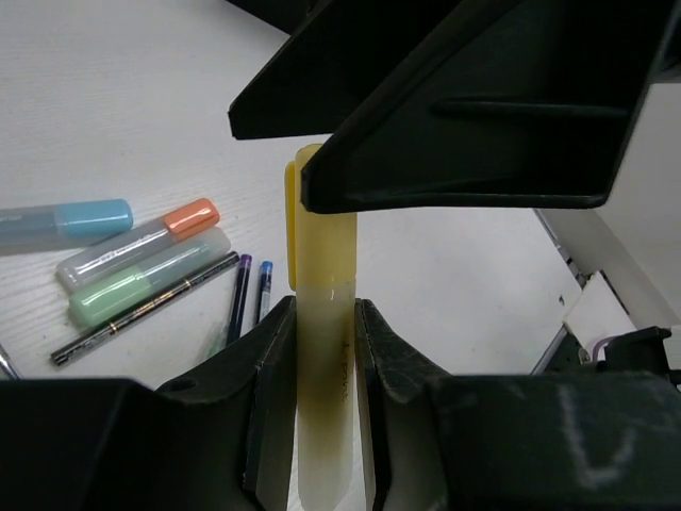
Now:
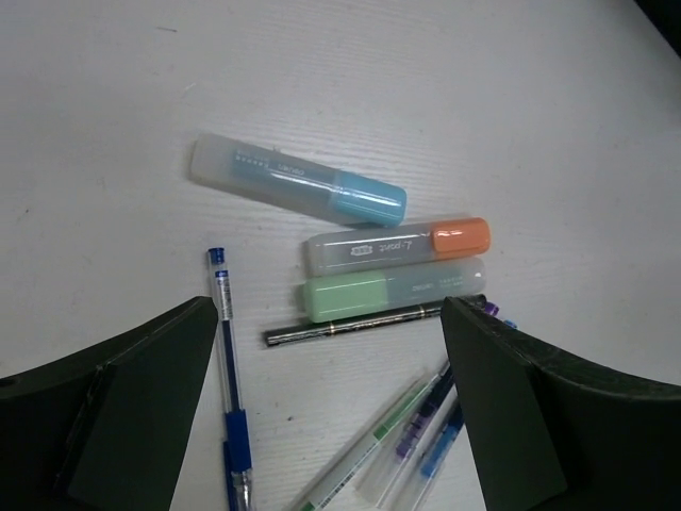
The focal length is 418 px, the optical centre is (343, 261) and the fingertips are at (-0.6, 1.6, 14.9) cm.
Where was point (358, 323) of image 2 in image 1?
[134, 312]
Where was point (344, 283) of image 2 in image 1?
[104, 287]
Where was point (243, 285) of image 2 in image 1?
[12, 331]
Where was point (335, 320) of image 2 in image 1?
[112, 318]
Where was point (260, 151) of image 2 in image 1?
out of view
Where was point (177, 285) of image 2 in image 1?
out of view
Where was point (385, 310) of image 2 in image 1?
[154, 293]
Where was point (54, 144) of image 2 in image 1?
out of view
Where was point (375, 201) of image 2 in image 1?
[101, 218]
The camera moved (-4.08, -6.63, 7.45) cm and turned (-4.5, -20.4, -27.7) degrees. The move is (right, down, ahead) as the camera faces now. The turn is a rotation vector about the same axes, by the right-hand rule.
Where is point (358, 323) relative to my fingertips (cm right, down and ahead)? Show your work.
Match in image 1: (134, 312)
Lens distortion: small
With the camera's turn undone = (134, 312) rotated by (4.5, 20.4, 27.7) degrees = (300, 217)
Parallax in y = 217 - 323 = -106 px
Pixels from centre = 217 - 261 = -44 px
Depth = (focal length × move down - pixels from centre × move ahead) / parallax = (418 × (-6.63) - (-44) × 7.45) / (-106) = (-2771.34 - (-327.8)) / (-106) = -2443.54 / (-106) = 23.1 cm
Right of the camera = (x - centre x) × depth / focal length = (358 - 343) × 23.1 / 418 = 0.8 cm
Down from the camera = (y - centre y) × depth / focal length = (323 - 261) × 23.1 / 418 = 3.4 cm
From the fingertips = (right, down, depth) - fingertips = (0.8, 3.4, 23.1) - (-0.6, 1.6, 14.9) = (1.4, 1.8, 8.2) cm
Would closing now pinch that exact spot? no
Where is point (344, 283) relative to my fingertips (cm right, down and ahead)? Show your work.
Match in image 1: (104, 287)
Lens distortion: small
With the camera's turn undone = (104, 287) rotated by (4.5, 20.4, 27.7) degrees = (289, 186)
Parallax in y = 186 - 283 = -97 px
Pixels from centre = 186 - 261 = -75 px
Depth = (focal length × move down - pixels from centre × move ahead) / parallax = (418 × (-6.63) - (-75) × 7.45) / (-97) = (-2771.34 - (-558.75)) / (-97) = -2212.59 / (-97) = 22.8 cm
Right of the camera = (x - centre x) × depth / focal length = (344 - 343) × 22.8 / 418 = 0.1 cm
Down from the camera = (y - centre y) × depth / focal length = (283 - 261) × 22.8 / 418 = 1.2 cm
From the fingertips = (right, down, depth) - fingertips = (0.1, 1.2, 22.8) - (-0.6, 1.6, 14.9) = (0.7, -0.4, 7.9) cm
Would closing now pinch that exact spot? no
